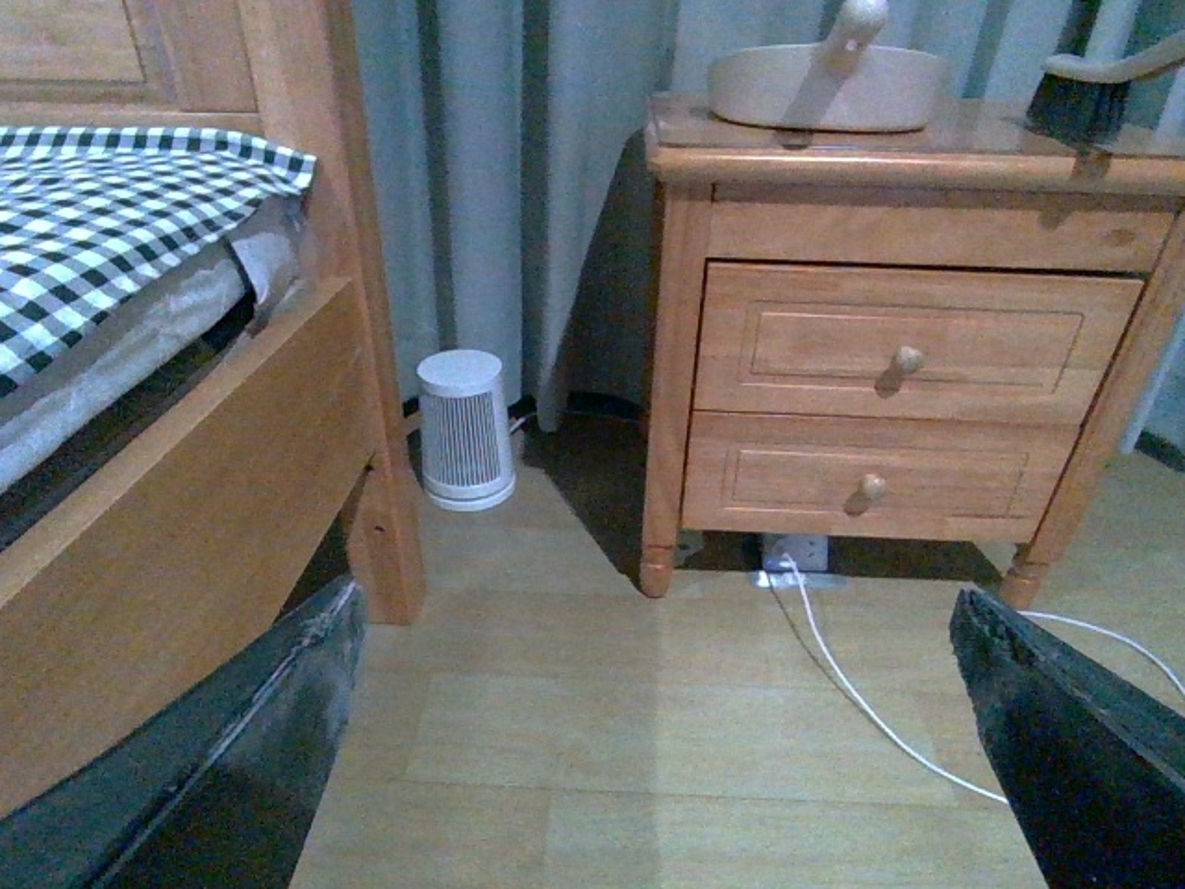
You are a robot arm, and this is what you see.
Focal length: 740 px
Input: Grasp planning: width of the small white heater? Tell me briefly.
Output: The breadth of the small white heater is about 12.4cm.
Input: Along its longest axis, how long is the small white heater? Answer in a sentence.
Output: The true length of the small white heater, not its pixel size, is 22.6cm.
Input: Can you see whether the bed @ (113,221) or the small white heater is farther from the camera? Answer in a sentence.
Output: Depth comparison of the bed and the small white heater: the farther is the small white heater.
